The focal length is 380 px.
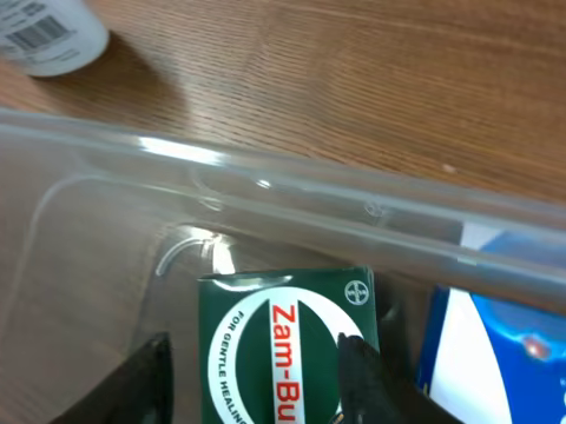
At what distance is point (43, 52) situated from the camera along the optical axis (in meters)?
0.191

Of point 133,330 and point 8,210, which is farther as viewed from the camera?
point 8,210

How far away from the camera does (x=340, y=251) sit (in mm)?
163

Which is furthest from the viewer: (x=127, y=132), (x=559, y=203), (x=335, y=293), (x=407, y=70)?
(x=127, y=132)

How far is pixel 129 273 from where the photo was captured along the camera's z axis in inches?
7.09

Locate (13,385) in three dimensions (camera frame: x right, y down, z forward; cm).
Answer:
(-13.3, 8.6, 18.1)

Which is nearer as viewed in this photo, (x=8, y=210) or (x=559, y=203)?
(x=559, y=203)

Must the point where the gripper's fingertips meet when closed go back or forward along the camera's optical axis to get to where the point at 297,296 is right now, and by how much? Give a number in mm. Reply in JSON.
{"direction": "forward", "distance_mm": 36}

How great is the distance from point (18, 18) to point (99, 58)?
0.044 metres

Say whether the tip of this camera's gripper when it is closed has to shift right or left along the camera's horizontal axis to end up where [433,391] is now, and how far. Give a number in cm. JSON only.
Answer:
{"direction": "right", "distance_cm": 5.0}

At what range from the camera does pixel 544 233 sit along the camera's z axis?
0.491 feet

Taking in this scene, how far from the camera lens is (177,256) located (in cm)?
17.7

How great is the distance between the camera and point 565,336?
113 millimetres

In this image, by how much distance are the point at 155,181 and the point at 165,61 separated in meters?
0.065

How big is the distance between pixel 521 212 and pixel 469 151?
0.102 ft

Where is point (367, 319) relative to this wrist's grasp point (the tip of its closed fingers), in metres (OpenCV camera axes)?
(0.032, 0.001, 0.032)

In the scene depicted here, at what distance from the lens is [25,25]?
0.564ft

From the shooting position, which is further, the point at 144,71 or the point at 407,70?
the point at 144,71

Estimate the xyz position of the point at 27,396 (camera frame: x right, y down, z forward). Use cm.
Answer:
(-12.4, 9.0, 17.9)

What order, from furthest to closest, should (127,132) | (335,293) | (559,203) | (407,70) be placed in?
(127,132) > (407,70) > (559,203) > (335,293)

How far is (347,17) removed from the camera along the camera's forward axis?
0.596ft

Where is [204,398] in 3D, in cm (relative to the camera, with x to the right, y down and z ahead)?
(-2.7, 6.5, 13.1)

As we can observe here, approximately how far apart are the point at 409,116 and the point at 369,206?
0.044 meters

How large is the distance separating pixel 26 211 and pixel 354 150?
17.4cm

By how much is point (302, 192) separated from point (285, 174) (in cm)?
1.1

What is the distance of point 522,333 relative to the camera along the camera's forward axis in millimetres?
115

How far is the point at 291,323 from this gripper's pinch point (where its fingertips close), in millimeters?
36
